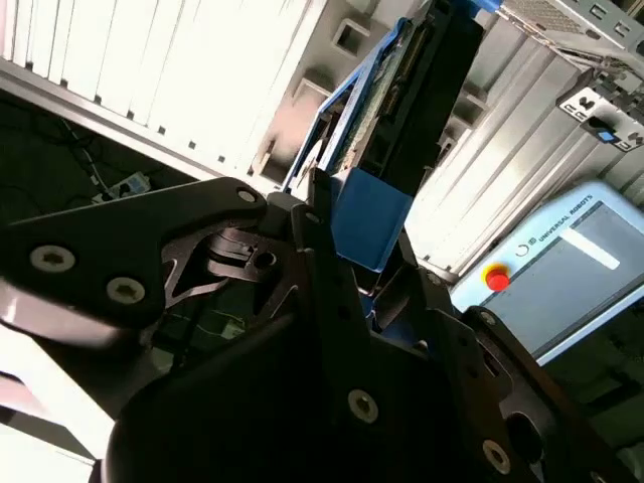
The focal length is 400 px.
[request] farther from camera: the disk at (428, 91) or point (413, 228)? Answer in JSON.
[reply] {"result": "point (413, 228)"}
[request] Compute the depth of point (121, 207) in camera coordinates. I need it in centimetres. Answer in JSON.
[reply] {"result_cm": 8.2}
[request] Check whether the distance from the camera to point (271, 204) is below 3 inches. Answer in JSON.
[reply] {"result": false}
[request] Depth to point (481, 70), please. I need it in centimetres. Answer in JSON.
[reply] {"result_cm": 44.6}
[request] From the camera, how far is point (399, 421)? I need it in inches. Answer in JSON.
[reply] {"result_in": 2.9}
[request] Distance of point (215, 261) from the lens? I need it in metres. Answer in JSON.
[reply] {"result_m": 0.106}
